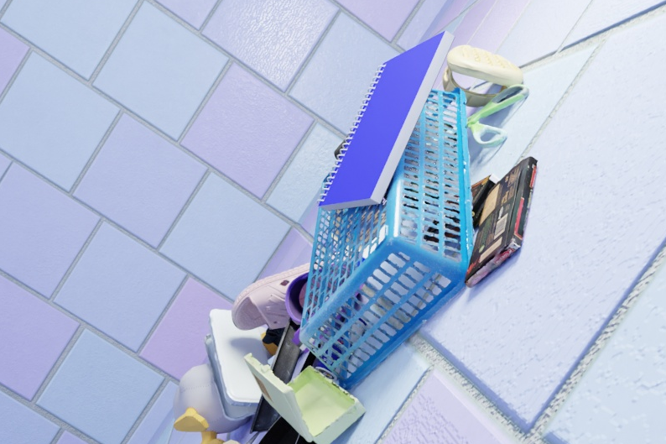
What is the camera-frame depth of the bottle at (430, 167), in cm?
112.4
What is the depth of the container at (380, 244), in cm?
96.4
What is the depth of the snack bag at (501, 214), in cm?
77.7
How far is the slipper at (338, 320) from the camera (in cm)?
114.2
